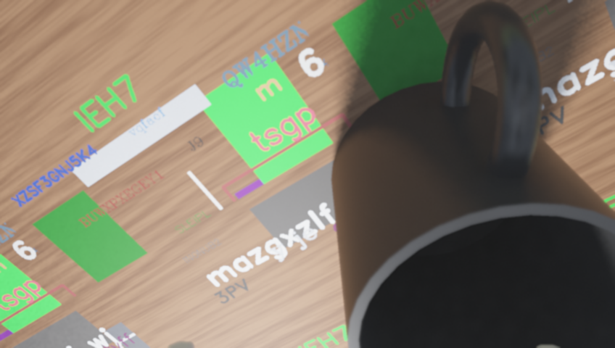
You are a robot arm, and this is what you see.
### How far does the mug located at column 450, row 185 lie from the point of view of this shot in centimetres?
12.5 cm

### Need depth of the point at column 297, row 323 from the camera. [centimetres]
24.7 cm

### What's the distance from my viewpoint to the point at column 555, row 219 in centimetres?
18.0 cm

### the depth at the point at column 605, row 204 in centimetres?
12.4 cm

